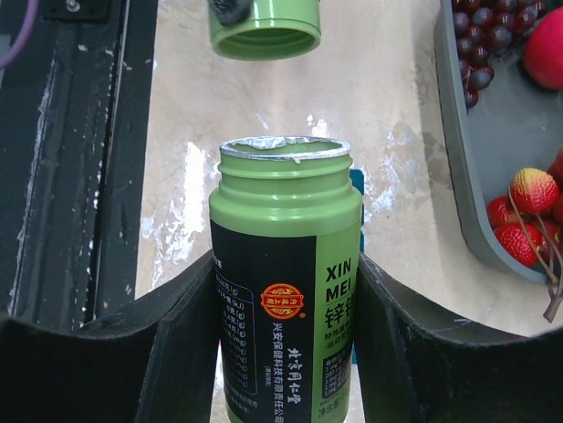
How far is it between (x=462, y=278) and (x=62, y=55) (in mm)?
471

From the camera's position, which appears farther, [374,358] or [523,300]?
[523,300]

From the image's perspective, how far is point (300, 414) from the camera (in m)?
0.118

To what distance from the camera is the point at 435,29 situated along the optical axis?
392 mm

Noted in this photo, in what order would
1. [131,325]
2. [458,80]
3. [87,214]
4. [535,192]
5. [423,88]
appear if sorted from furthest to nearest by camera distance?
[423,88] → [87,214] → [458,80] → [535,192] → [131,325]

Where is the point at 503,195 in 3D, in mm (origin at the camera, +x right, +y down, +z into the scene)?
(205, -14, 324)

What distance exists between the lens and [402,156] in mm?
368

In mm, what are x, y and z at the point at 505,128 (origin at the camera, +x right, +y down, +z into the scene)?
(240, -89, 375)

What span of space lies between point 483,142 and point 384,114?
107mm

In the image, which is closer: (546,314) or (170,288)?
(170,288)

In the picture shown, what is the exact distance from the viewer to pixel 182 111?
379 mm

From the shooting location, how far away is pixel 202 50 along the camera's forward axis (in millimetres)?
401

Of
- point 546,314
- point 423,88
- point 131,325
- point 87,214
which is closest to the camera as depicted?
point 131,325

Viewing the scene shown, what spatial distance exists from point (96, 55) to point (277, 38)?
31.7 centimetres

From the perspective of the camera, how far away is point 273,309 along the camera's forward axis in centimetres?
10.3

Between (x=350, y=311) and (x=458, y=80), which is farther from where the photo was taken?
(x=458, y=80)

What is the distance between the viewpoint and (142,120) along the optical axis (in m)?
0.376

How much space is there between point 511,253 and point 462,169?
3.19 inches

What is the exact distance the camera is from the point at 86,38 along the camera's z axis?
0.398 m

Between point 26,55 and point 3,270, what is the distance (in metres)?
0.230

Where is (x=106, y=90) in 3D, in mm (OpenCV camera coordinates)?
(-185, -127, 381)

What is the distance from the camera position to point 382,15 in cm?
41.9
